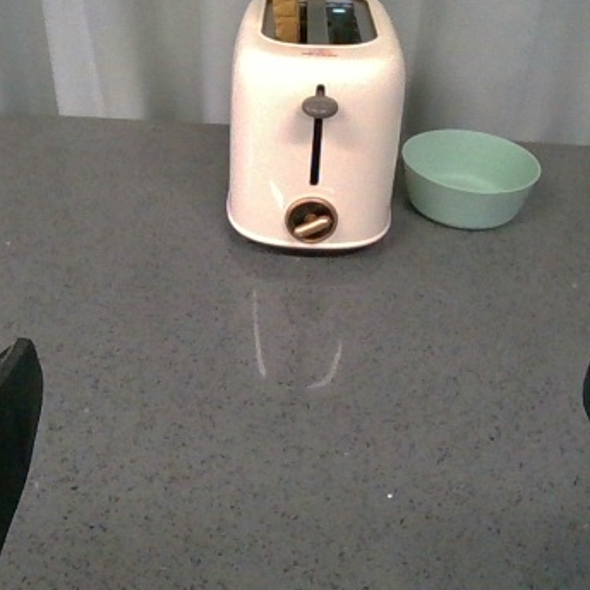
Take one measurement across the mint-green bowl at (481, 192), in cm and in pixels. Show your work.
Actual span ≈ 11.1 cm
Edge pixels: (405, 175), (533, 184)
Span in pixels = √((533 − 405)² + (184 − 175)²) = 128 px
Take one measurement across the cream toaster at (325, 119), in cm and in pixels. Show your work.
Actual span ≈ 12.4 cm
Edge pixels: (230, 114), (399, 124)
Span in pixels = √((399 − 230)² + (124 − 114)²) = 169 px
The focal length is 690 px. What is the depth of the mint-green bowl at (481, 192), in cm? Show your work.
Depth = focal length × actual span / span in pixels = 690 × 11.1 / 128 = 59.8 cm
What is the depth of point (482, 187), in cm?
65.3
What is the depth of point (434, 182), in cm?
57.1
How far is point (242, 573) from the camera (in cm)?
32.7
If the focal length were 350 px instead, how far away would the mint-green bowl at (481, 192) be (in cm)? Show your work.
Depth = focal length × actual span / span in pixels = 350 × 11.1 / 128 = 30.4 cm
